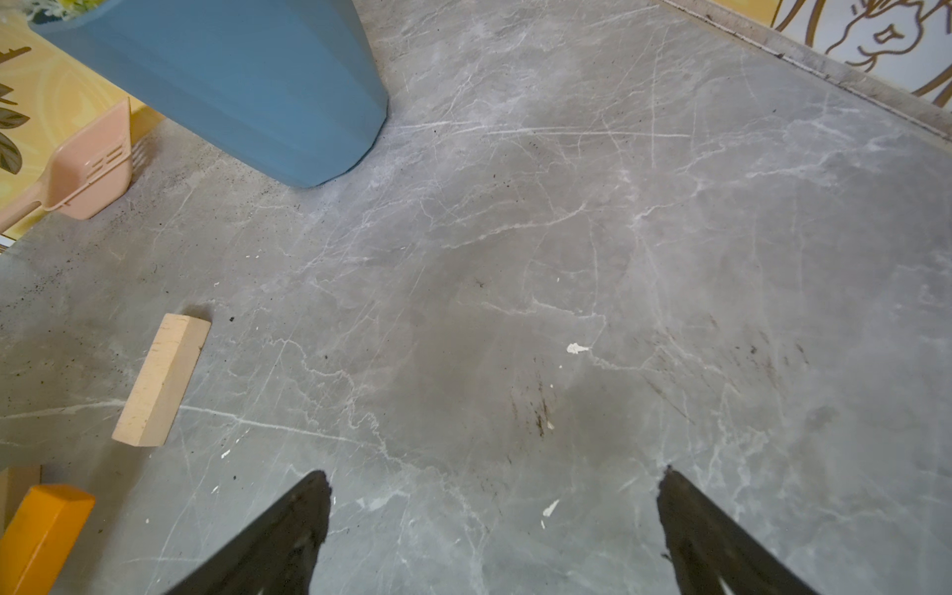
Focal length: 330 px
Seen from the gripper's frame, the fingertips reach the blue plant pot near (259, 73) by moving 4.5 inches to the left, 4.2 inches up and 5.1 inches forward.
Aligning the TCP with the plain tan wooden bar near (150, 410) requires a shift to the left.
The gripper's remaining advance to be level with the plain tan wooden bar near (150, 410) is 3.5 inches.
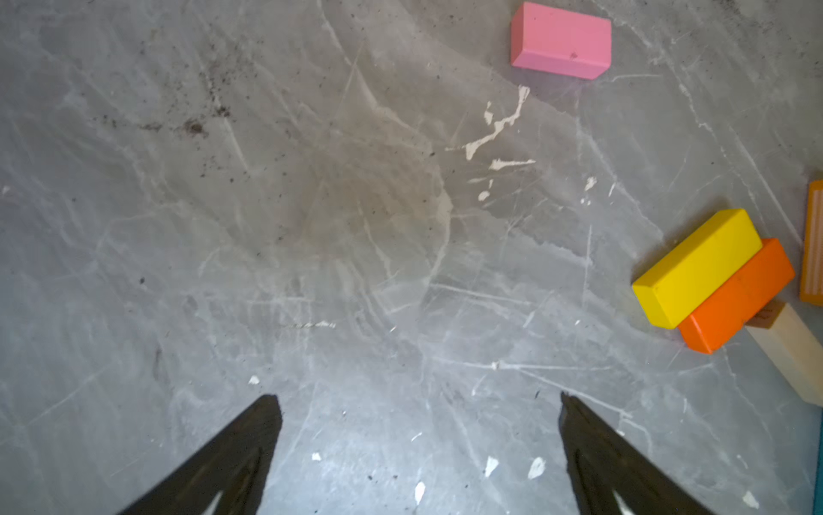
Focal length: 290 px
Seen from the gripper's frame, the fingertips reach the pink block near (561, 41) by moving 3.5 inches to the right, 4.5 inches up and 5.7 inches forward.
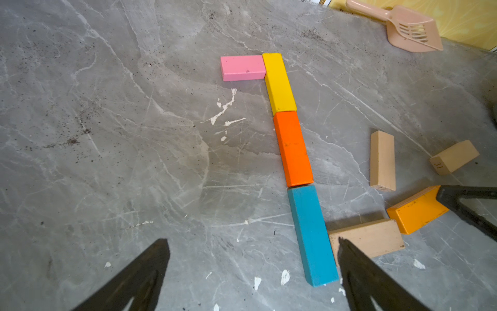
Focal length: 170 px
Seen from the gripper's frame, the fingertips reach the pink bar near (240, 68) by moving 0.5 inches to the left, 2.9 inches up and 7.7 inches forward.
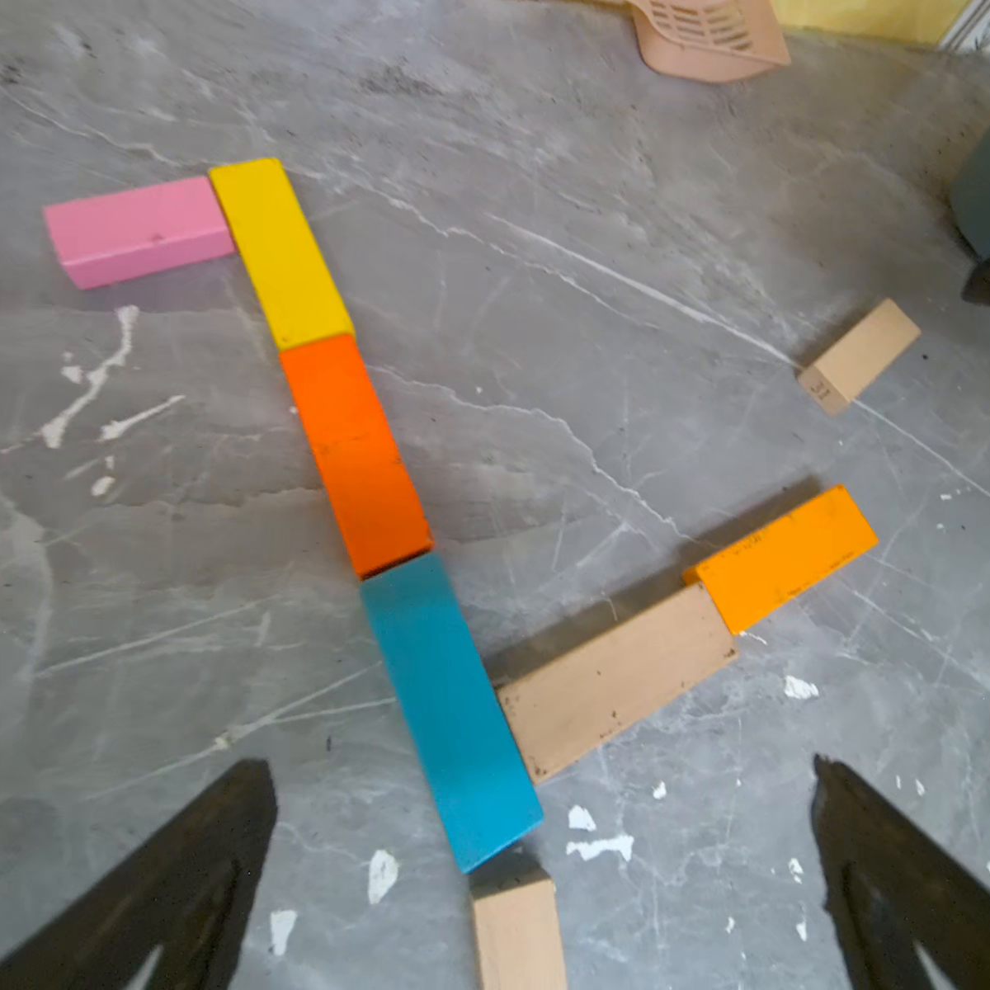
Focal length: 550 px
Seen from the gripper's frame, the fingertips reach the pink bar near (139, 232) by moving 6.1 inches to the left, 2.8 inches up and 6.9 inches forward.
